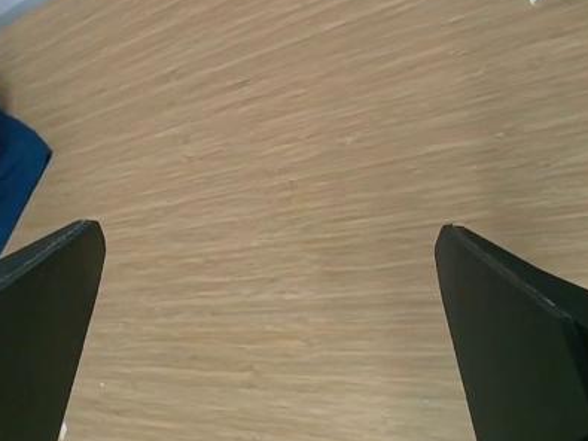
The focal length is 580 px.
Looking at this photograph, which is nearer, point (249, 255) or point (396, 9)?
point (396, 9)

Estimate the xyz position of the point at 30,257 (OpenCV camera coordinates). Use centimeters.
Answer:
(-5.2, 0.7, 11.4)

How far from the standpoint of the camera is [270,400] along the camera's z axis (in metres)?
0.415

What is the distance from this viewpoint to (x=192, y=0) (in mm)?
512

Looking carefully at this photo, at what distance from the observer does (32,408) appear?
0.365 feet

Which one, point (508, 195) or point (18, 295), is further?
point (508, 195)

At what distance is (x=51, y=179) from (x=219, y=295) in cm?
27.6

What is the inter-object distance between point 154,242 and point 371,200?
0.693 feet

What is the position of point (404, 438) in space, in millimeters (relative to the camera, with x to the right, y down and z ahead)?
(65, 127, 356)

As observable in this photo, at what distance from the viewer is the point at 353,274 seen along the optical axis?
387mm

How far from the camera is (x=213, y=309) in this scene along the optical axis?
456mm

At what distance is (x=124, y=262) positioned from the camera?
20.67 inches

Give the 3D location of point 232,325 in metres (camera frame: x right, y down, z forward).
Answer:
(-0.046, 0.078, 0.443)

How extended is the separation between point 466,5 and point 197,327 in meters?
0.304

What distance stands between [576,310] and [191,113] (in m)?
0.438

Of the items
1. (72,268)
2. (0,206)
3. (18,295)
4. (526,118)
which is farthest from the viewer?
(0,206)

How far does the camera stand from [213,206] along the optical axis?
0.468 m

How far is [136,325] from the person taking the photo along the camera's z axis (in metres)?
0.506

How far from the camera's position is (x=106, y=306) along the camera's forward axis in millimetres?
532

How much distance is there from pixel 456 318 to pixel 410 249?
0.753 feet

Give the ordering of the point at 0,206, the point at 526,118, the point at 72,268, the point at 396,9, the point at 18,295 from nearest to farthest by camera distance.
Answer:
1. the point at 18,295
2. the point at 72,268
3. the point at 526,118
4. the point at 396,9
5. the point at 0,206

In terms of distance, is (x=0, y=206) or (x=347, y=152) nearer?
(x=347, y=152)

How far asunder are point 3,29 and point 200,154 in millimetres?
426
